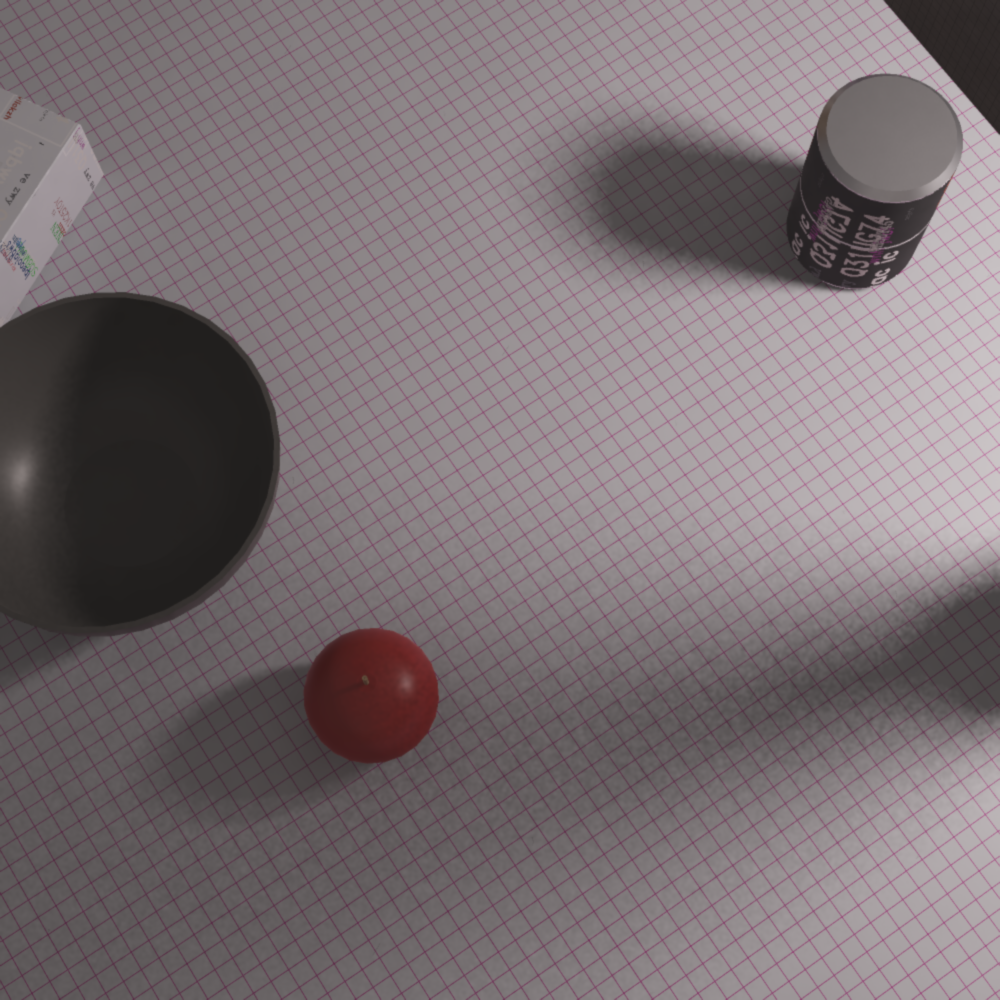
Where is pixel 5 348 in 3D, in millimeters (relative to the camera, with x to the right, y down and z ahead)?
(-255, -78, 868)

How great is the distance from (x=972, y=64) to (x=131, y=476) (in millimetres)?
802

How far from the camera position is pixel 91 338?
890mm

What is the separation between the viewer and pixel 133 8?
1.006 metres

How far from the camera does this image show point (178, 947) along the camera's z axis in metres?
0.838

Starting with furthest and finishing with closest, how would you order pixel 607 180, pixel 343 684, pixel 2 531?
pixel 607 180, pixel 2 531, pixel 343 684

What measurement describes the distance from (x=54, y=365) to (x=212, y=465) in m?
0.098

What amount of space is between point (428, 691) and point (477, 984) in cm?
14.7

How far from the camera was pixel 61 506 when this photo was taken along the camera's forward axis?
35.63 inches

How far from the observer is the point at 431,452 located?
0.918 meters

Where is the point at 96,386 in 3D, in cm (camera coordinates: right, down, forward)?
(-21.8, -6.1, 90.9)

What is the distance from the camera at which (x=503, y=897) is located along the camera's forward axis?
844 mm

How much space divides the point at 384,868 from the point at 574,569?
18.4 cm

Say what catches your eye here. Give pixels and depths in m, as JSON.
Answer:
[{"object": "can", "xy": [872, 179], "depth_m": 0.844}]

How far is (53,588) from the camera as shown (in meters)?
0.876

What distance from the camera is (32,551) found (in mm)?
887

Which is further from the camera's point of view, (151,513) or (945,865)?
(151,513)

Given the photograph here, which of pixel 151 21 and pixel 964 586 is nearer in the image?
pixel 964 586
